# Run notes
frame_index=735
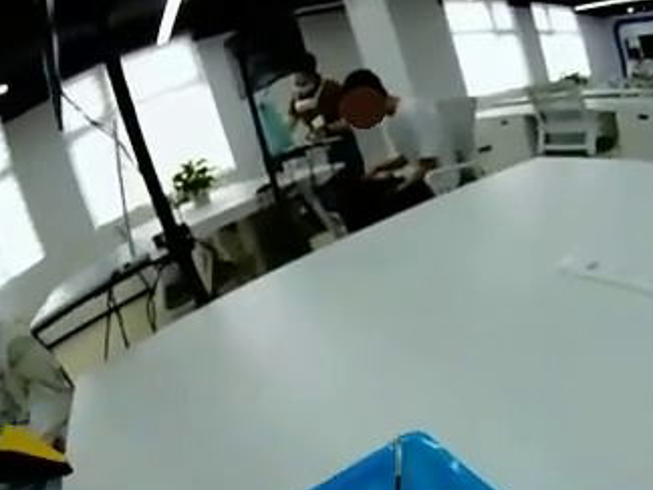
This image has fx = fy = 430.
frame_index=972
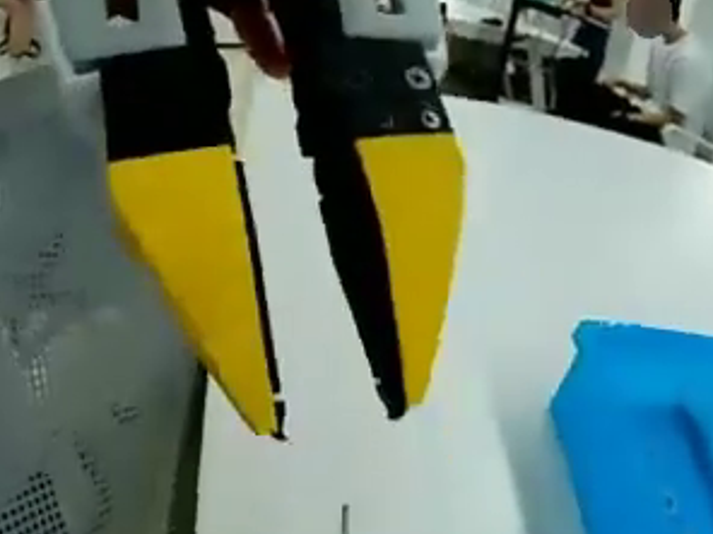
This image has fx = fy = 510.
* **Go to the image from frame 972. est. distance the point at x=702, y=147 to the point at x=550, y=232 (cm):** 193.1
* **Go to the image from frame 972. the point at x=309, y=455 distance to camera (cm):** 20.6
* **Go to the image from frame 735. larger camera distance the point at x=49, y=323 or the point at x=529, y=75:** point at x=529, y=75
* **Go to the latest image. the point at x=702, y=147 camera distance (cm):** 175.5
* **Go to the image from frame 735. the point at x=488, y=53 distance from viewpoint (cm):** 489.7
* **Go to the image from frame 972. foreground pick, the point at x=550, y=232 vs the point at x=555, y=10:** point at x=550, y=232
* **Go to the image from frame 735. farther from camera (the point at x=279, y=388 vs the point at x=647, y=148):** point at x=647, y=148
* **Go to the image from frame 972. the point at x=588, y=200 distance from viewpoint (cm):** 48.4
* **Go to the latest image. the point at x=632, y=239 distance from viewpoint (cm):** 43.2
